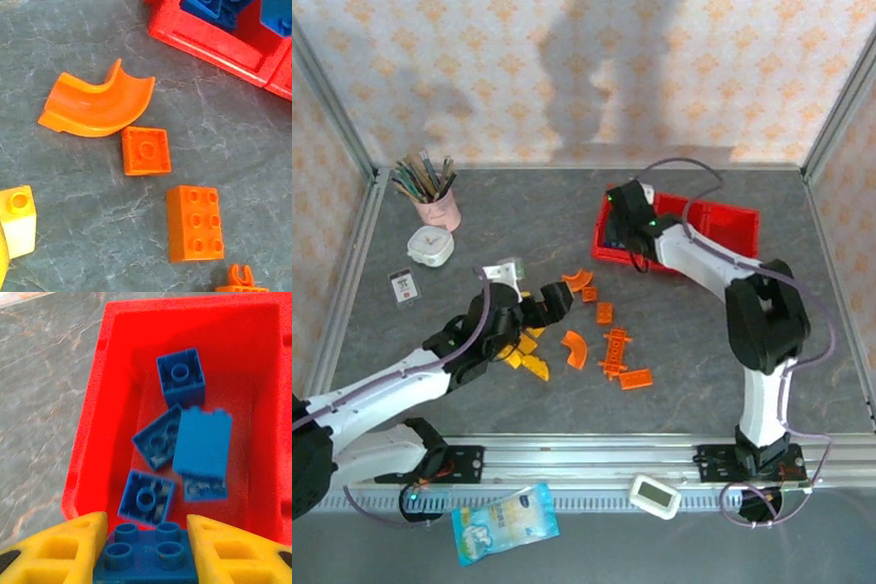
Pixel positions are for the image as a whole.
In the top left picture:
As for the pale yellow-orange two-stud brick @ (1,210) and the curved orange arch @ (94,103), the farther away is the curved orange arch.
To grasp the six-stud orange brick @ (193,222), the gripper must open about 1.4 inches.
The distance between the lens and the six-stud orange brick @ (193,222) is 10.2 inches.
